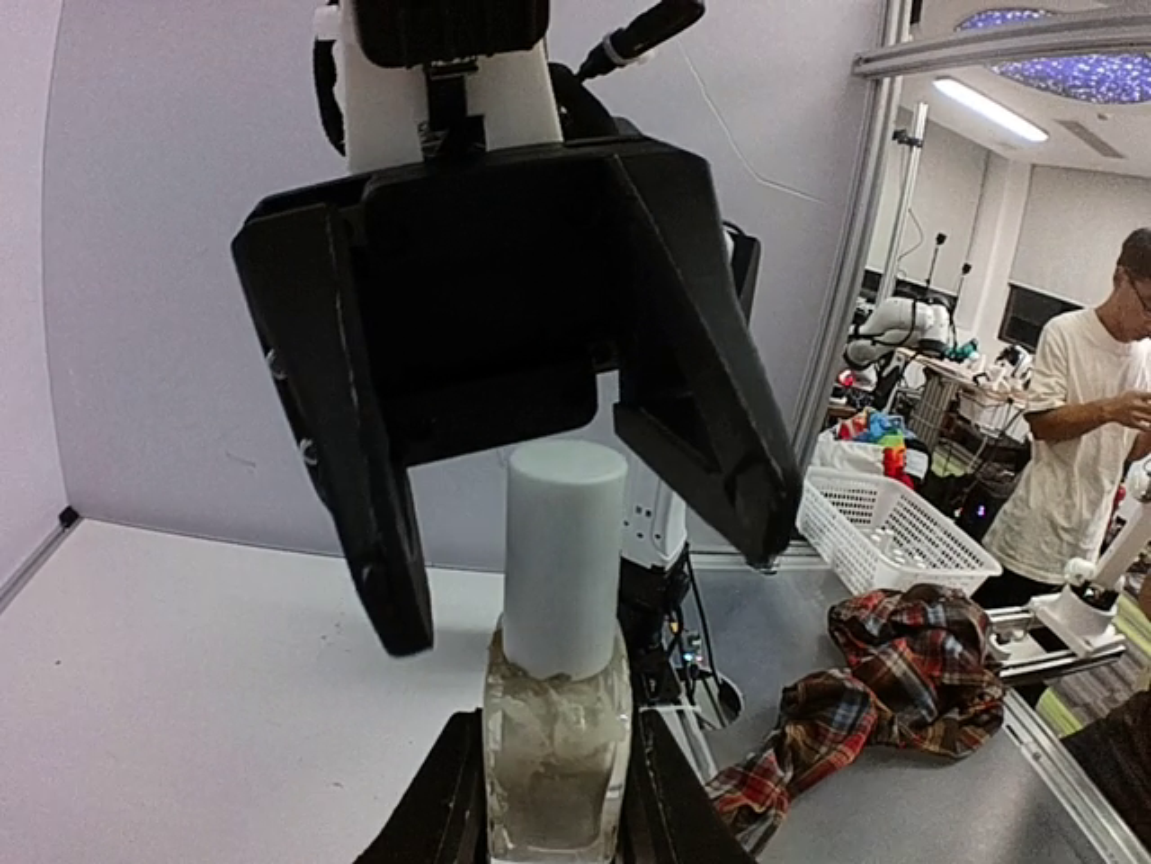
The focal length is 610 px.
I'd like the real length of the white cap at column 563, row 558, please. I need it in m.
I'd say 0.032 metres.
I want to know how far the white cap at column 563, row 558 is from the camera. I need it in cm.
The white cap at column 563, row 558 sits about 7.5 centimetres away.
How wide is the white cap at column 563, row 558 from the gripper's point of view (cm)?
About 1.5 centimetres.
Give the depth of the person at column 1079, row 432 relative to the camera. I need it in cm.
Maybe 103.6 centimetres.
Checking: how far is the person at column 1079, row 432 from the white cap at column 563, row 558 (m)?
Estimated: 1.515 metres.
